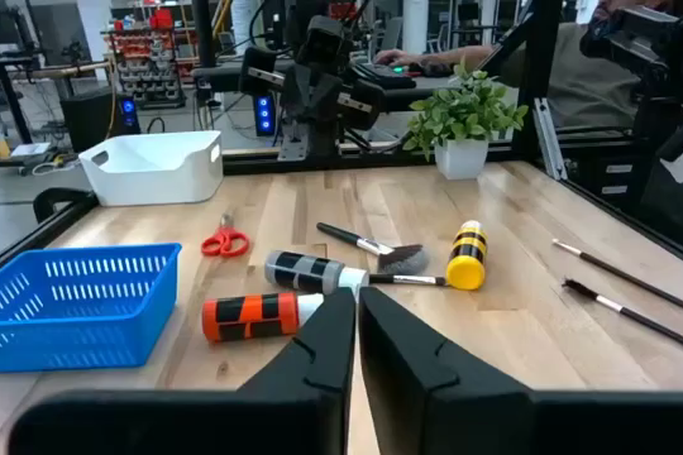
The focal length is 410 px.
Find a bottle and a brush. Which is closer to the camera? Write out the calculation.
Bottle: at (466, 260), depth ~ 37.8 cm
Brush: at (401, 259), depth ~ 41.8 cm
Comparison: 37.8 < 41.8
Closer: bottle
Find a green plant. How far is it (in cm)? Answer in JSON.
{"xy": [466, 113], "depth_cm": 59.7}
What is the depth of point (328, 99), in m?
0.53
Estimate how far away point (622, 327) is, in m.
0.33
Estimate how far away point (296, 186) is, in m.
0.67
